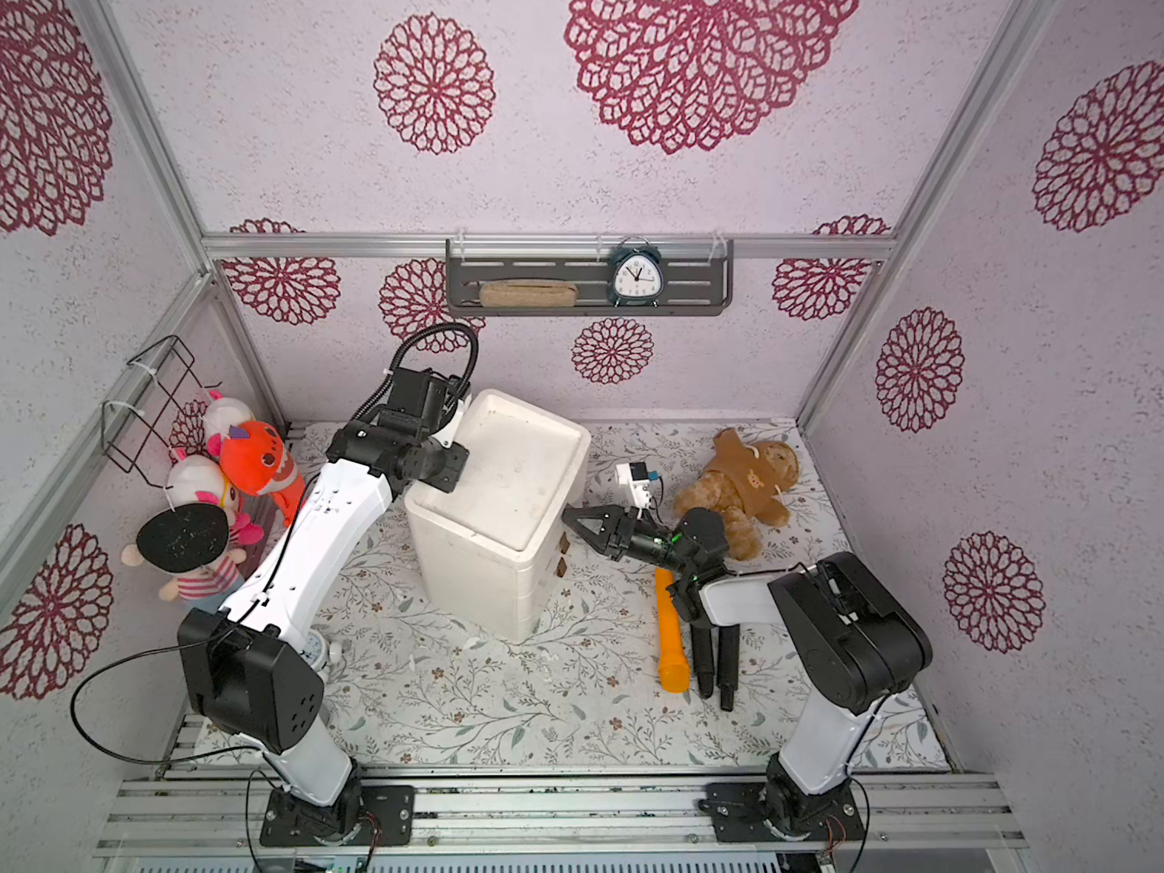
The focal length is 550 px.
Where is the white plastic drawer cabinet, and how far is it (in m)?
(491, 550), 0.737 m
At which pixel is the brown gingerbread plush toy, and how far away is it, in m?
(742, 483), 1.024 m
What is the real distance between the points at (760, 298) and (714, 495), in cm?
39.2
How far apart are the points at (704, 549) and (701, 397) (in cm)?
63.8
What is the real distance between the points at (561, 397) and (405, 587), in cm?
54.6
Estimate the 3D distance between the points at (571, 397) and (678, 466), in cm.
28.0
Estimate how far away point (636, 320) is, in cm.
109.9
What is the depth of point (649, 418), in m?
1.28
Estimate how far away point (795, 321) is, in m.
1.09
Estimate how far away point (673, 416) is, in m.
1.28
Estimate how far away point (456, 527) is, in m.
0.74
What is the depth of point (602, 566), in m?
1.01
